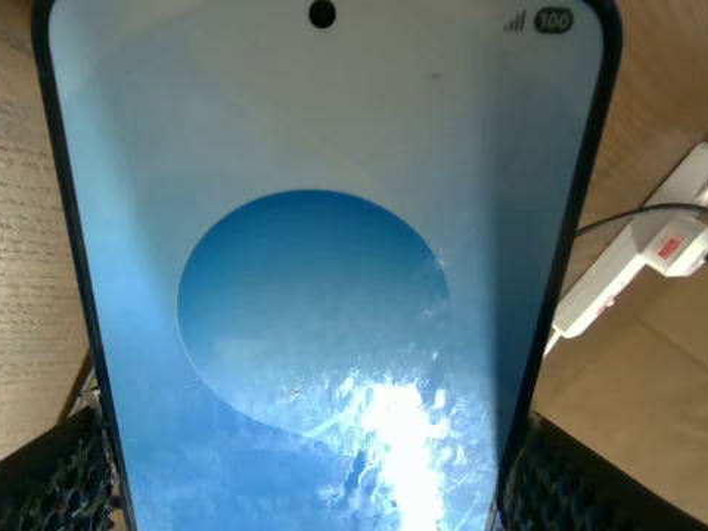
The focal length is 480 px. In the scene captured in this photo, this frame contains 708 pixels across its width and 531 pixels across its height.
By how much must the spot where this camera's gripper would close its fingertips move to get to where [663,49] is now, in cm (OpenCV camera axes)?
(18.0, -15.5, 18.4)

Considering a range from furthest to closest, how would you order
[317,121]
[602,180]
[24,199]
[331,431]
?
[602,180]
[24,199]
[331,431]
[317,121]

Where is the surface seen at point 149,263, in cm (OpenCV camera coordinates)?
(-3.1, 0.0, 7.0)

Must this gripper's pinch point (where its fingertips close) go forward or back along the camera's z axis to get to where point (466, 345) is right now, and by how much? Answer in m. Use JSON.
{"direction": "back", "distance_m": 0.017}

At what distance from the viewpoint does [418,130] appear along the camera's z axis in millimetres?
64

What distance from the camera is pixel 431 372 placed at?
79 millimetres

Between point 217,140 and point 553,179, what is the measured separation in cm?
4.6

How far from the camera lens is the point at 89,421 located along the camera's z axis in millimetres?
83

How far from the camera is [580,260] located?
437 millimetres

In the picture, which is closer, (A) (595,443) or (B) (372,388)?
(B) (372,388)

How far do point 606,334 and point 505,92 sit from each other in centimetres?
79.3

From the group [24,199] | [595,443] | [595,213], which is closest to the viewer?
[24,199]

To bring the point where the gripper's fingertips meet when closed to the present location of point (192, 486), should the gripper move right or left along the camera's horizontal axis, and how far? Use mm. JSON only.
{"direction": "left", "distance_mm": 22}

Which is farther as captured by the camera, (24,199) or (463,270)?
(24,199)

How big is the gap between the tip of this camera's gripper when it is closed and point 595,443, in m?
0.891

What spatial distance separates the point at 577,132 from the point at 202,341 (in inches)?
2.44

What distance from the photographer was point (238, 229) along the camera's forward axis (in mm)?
68

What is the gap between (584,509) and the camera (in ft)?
0.242

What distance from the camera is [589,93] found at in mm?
63

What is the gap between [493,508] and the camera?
0.093m

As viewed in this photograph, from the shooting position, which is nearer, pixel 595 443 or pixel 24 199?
pixel 24 199

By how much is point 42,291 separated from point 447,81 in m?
0.139

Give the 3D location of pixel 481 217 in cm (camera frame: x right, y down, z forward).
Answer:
(1.8, -0.7, 6.9)

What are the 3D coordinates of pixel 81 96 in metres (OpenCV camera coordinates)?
(-0.036, -0.022, 0.060)

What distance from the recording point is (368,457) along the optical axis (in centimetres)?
8.6

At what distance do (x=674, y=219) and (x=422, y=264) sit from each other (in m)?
0.431

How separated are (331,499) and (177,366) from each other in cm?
3.9
